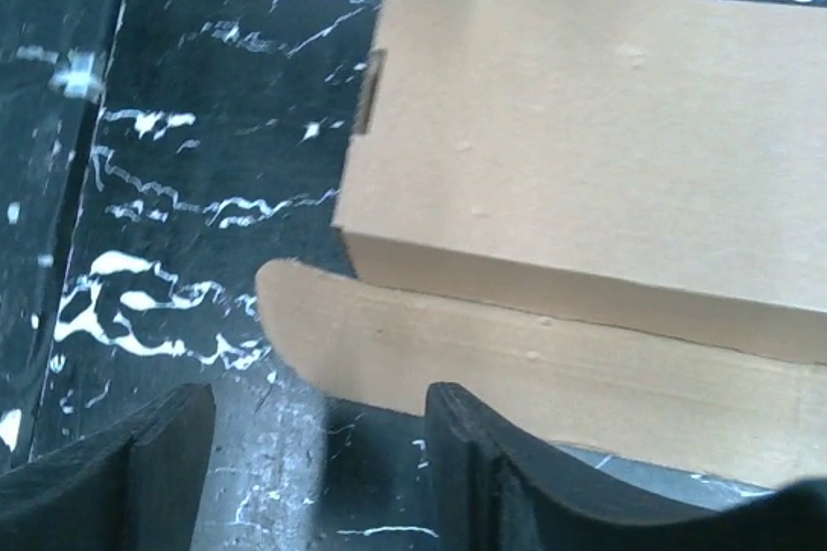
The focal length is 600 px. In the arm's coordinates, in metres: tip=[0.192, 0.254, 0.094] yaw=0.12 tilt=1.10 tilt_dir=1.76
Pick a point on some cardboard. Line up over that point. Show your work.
Cardboard: at (576, 154)
Where the gripper would land: (348, 416)
Gap right in the image ≈ 0.075 m
Gap up in the image ≈ 0.073 m
Image right, in the arm's axes = (cos(yaw), sin(yaw)) = (cos(0.12), sin(0.12)) = (0.993, 0.120)
Image up, in the arm's axes = (-sin(yaw), cos(yaw)) = (-0.120, 0.993)
Move = gap right * image right + gap up * image up = 0.075 * (0.993, 0.120) + 0.073 * (-0.120, 0.993) = (0.066, 0.081) m
Goal = tip + move = (0.192, 0.254) + (0.066, 0.081) = (0.258, 0.335) m
Distance to move = sqrt(0.066^2 + 0.081^2) = 0.104 m
Lined up to begin with (within 0.02 m)? 0.104 >= 0.02, so no
